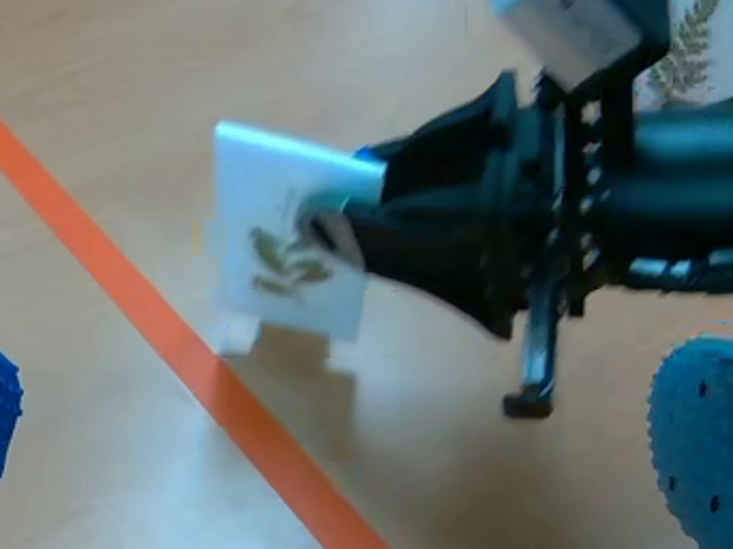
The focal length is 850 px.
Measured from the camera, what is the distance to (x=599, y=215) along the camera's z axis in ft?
0.835

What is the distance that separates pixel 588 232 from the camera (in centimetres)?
25.8

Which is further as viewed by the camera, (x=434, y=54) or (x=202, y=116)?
(x=434, y=54)

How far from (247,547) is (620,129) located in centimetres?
18.9

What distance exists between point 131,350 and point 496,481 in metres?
0.163

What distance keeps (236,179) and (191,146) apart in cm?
16.5

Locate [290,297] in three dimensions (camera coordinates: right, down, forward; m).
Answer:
(-0.031, 0.009, 0.342)

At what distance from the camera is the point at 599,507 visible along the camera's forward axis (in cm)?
33.4

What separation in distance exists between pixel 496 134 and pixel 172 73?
0.298 metres

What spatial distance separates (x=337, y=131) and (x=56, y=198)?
0.528 feet

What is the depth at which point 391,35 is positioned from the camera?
568mm

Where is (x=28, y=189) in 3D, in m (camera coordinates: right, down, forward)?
(-0.175, -0.044, 0.426)

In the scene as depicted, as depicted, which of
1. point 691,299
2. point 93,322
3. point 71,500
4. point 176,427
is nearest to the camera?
point 71,500

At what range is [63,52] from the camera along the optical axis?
1.700 ft

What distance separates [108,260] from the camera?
397mm

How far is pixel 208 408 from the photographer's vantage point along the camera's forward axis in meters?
0.344

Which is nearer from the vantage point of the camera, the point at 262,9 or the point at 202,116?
the point at 202,116

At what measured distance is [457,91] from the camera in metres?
0.531

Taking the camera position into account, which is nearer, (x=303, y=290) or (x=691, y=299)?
(x=303, y=290)

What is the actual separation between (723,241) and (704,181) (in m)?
0.018

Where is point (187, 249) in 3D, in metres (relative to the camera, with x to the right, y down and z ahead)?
(-0.088, -0.012, 0.408)

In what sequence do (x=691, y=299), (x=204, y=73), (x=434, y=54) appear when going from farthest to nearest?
(x=434, y=54) → (x=204, y=73) → (x=691, y=299)

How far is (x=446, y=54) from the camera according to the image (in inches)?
22.02
